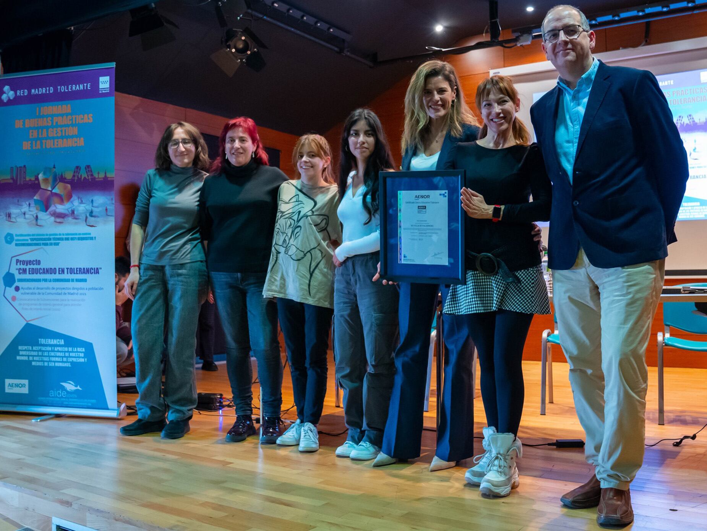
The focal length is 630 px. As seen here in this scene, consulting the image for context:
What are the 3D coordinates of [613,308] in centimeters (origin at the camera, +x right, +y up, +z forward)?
(79, -13, 192)

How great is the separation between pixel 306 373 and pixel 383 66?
5.02 meters

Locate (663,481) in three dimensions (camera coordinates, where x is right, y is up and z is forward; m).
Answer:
(1.15, -0.80, 2.34)

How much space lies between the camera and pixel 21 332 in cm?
384

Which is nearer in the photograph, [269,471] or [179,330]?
[269,471]

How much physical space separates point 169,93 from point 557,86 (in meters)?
4.76

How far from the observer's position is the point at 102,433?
3338mm

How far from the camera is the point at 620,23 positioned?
5.94 metres

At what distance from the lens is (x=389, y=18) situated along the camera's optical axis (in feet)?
20.8

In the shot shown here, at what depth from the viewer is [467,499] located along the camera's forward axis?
7.13 feet

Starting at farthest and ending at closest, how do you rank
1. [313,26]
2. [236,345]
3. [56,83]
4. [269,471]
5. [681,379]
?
[313,26]
[681,379]
[56,83]
[236,345]
[269,471]

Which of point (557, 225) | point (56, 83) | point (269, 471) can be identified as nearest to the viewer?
point (557, 225)

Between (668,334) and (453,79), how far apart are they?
222 cm

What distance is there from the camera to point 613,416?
1896 millimetres

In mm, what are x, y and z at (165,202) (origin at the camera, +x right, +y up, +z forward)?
(-972, 325, 3271)

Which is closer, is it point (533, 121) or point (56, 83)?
point (533, 121)

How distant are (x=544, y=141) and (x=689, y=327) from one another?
2.33 meters

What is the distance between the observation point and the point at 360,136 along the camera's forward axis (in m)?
2.77

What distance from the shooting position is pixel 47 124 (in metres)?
3.83

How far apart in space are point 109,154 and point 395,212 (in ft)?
6.64

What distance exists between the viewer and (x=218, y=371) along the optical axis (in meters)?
5.80

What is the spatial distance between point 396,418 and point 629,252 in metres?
1.18
